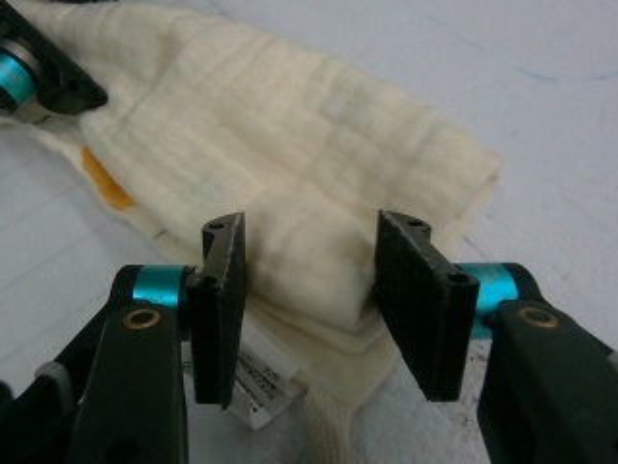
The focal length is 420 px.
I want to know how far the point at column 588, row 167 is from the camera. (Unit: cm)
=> around 13.3 cm
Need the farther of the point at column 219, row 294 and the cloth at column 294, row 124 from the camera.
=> the cloth at column 294, row 124
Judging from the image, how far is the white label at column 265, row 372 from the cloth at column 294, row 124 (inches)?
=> around 2.5 in
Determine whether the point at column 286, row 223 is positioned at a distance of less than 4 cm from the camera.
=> nope
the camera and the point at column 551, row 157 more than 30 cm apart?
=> nope
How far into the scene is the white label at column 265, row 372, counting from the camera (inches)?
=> around 3.6 in
